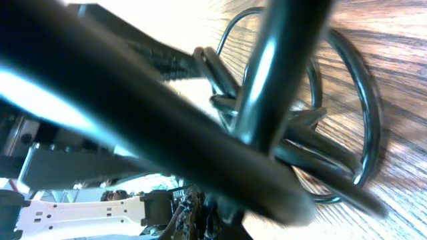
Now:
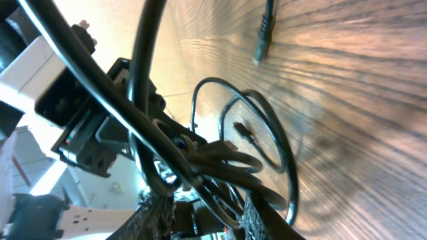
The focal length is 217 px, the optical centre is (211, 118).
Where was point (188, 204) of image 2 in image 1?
[168, 193]
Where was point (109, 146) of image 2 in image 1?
moved
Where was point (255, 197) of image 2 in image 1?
on the gripper
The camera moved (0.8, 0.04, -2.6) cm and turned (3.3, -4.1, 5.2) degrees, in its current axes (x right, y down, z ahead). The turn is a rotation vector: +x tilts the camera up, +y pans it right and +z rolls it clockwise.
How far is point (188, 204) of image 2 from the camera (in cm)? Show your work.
Match in image 1: (168, 193)
Lens distortion: small
Without the rotation = (168, 193) rotated by (-3.3, 4.1, -5.2) degrees = (191, 209)
Disparity in y = 209 - 204 = 5 px, too small to triangulate
Estimated depth ~ 49.0 cm
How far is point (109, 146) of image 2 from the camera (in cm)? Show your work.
Match in image 1: it moved, so can't triangulate
Estimated depth ~ 16.2 cm
